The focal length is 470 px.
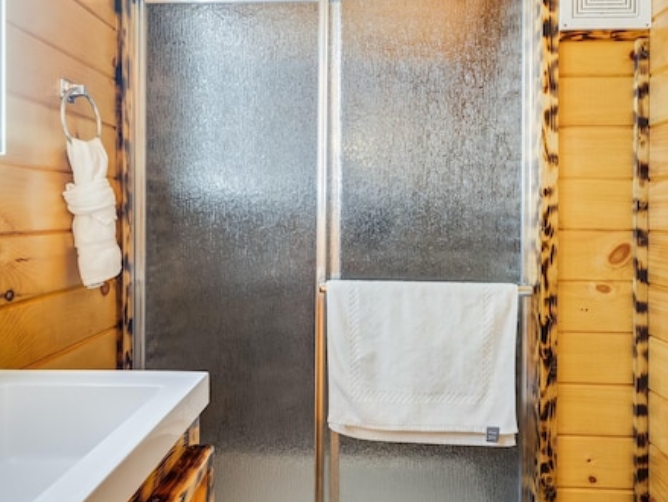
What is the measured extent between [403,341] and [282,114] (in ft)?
2.37

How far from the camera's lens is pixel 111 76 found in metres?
1.30

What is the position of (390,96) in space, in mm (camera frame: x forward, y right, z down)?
(1293, 161, -441)

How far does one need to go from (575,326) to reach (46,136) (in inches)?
55.0

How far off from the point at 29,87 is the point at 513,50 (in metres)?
1.21

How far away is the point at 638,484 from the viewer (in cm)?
127

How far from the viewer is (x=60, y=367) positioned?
3.68ft

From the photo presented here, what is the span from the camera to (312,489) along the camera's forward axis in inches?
55.1

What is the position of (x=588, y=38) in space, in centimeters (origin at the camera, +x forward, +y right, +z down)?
(119, 68, -57)

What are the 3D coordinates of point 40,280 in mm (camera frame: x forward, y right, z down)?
(1054, -647, 62)

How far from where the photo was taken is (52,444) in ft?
2.72

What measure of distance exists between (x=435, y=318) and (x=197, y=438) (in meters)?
0.69

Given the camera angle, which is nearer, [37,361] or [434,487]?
[37,361]

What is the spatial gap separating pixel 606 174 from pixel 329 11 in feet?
2.90

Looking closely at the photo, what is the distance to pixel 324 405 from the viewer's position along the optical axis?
1.37 metres

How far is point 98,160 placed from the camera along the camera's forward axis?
1115mm

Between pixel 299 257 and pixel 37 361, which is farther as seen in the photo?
pixel 299 257

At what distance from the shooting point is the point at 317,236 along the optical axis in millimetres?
1336

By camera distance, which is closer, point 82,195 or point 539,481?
point 82,195

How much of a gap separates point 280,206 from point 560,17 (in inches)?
36.0

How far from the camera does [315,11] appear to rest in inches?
50.6
